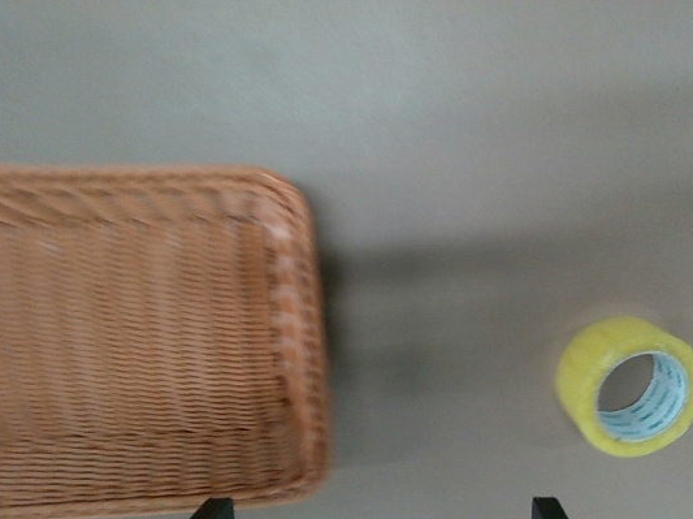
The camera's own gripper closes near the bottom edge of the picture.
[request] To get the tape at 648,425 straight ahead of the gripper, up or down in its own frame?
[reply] Down.
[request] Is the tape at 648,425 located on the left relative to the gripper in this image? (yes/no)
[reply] No.
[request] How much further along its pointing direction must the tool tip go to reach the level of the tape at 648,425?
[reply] 27.4 centimetres.
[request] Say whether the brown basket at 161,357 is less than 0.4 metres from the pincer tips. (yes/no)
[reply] Yes.
